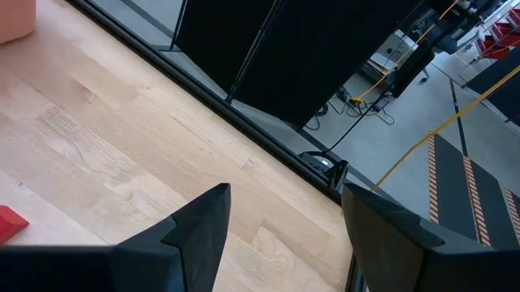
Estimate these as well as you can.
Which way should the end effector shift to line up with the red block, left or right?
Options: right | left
left
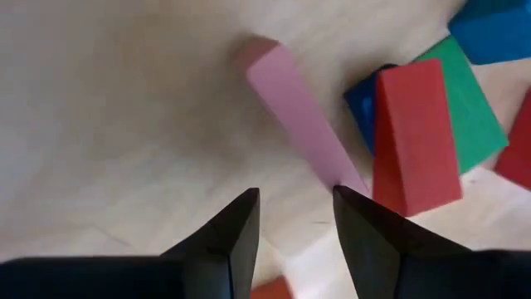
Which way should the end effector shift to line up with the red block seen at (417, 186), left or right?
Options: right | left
right
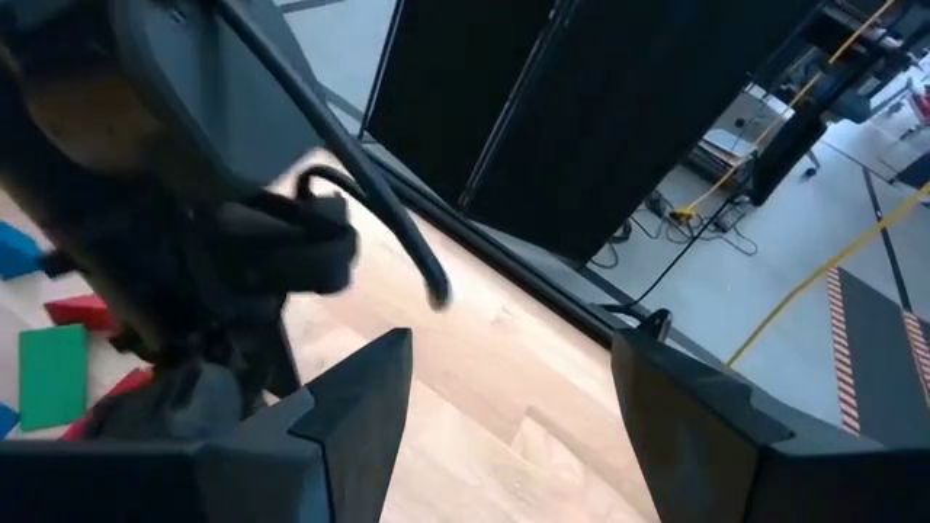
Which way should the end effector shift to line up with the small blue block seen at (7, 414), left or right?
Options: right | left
left
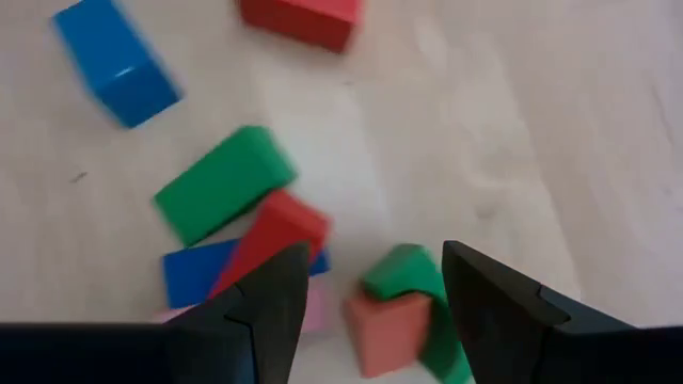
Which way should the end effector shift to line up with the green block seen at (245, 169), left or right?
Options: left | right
left
